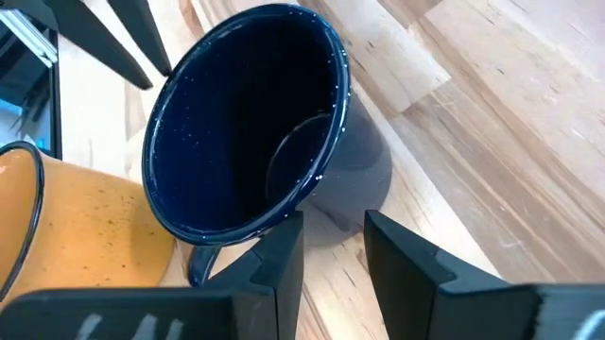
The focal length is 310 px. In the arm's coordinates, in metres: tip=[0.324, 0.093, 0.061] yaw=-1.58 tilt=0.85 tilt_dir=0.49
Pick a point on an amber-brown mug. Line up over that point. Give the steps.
Amber-brown mug: at (85, 231)
Going straight down, the gripper lands at: (393, 246)
Gap right in the image ≈ -0.155 m
Gap up in the image ≈ 0.008 m
Image right, in the arm's axes = (cos(yaw), sin(yaw)) = (cos(-1.58), sin(-1.58)) = (-0.009, -1.000)
Image up, in the arm's axes = (-sin(yaw), cos(yaw)) = (1.000, -0.009)
Move = gap right * image right + gap up * image up = -0.155 * (-0.009, -1.000) + 0.008 * (1.000, -0.009) = (0.009, 0.155) m
Target = tip + move = (0.324, 0.093) + (0.009, 0.155) = (0.333, 0.248) m
Length of the move = sqrt(0.009^2 + 0.155^2) = 0.155 m
Lined up to begin with (within 0.02 m)? 0.155 >= 0.02, so no
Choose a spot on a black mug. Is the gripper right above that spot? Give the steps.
Black mug: at (251, 123)
Going straight down, the gripper lands at: (393, 246)
Gap right in the image ≈ -0.058 m
Gap up in the image ≈ 0.064 m
Image right, in the arm's axes = (cos(yaw), sin(yaw)) = (cos(-1.58), sin(-1.58)) = (-0.009, -1.000)
Image up, in the arm's axes = (-sin(yaw), cos(yaw)) = (1.000, -0.009)
Move = gap right * image right + gap up * image up = -0.058 * (-0.009, -1.000) + 0.064 * (1.000, -0.009) = (0.065, 0.057) m
Target = tip + move = (0.324, 0.093) + (0.065, 0.057) = (0.389, 0.150) m
Length of the move = sqrt(0.065^2 + 0.057^2) = 0.086 m
Lined up (within 0.02 m)? 0.086 >= 0.02, so no
